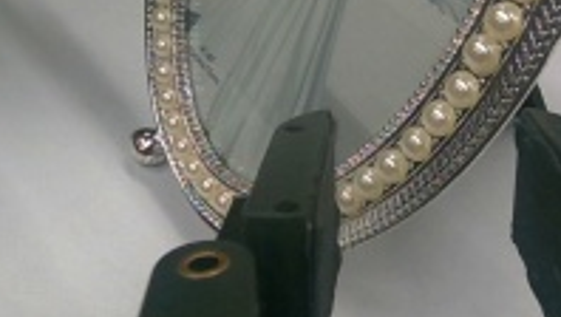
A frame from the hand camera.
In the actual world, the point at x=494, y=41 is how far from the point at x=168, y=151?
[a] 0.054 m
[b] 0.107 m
b
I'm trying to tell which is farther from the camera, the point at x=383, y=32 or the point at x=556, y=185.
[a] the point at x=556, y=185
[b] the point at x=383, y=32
b
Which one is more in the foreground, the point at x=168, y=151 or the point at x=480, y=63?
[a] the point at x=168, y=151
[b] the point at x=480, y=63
b
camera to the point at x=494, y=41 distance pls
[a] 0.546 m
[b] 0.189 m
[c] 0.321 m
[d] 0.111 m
d
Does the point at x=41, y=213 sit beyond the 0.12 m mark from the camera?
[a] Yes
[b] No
a
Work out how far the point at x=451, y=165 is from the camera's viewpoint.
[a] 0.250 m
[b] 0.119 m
b
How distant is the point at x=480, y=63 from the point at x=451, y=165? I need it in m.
0.021 m.
